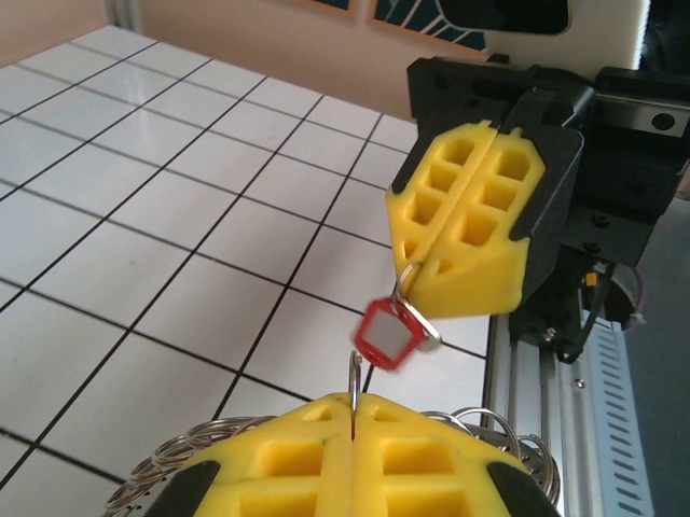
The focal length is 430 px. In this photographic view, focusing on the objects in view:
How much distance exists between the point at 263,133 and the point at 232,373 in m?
0.360

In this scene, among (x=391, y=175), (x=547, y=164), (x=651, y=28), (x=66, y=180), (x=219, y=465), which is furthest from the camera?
(x=391, y=175)

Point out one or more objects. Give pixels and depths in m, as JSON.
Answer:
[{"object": "keys", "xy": [386, 336], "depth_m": 0.138}]

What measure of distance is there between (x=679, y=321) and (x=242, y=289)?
1.573 ft

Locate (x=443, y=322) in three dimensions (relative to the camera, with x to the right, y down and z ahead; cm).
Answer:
(9.8, 6.0, 41.5)

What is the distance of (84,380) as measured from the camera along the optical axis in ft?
1.043

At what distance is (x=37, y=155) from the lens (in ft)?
1.557

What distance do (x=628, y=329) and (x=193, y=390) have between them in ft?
1.435

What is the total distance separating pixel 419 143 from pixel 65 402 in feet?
1.017

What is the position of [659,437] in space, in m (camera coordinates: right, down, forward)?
(0.277, 0.155, 0.369)

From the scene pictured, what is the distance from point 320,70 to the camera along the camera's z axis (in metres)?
0.729

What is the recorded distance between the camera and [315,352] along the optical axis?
36.8cm

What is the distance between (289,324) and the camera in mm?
383

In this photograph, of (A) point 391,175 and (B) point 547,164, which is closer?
(B) point 547,164

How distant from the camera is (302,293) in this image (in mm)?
409

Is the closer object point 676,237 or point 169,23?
point 676,237

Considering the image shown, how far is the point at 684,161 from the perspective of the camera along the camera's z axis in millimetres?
139

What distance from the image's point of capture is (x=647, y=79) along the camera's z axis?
0.134m
